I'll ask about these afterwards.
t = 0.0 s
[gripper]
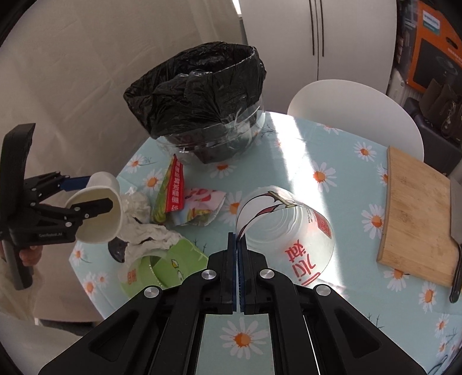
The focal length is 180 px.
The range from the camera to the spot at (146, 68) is 55.3 cm.
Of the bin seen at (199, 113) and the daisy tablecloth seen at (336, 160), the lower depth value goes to the bin.
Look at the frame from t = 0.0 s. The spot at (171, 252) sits 25.0 cm from the camera.
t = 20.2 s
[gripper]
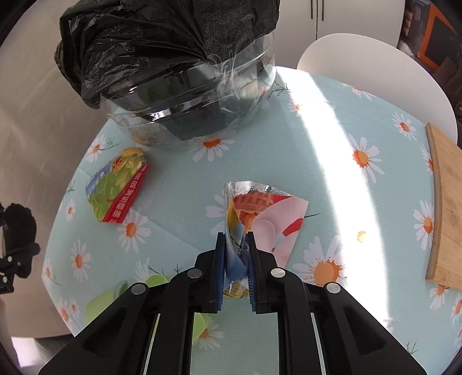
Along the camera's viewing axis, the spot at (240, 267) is 10.1 cm out.
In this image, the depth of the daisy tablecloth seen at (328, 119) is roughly 20.2 cm.
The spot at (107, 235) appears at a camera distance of 20.1 cm.
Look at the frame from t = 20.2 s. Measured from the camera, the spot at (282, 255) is 15.2 cm away.
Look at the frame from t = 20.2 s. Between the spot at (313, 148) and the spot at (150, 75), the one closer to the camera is the spot at (150, 75).
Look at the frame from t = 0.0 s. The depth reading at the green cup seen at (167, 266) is 23.8 cm.
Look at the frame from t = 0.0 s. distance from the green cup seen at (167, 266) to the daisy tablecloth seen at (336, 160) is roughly 34.3 cm
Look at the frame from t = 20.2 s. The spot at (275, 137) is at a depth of 20.6 cm.
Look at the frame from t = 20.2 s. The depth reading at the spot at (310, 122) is 20.5 cm.
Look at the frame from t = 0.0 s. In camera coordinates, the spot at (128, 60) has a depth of 47.5 cm.
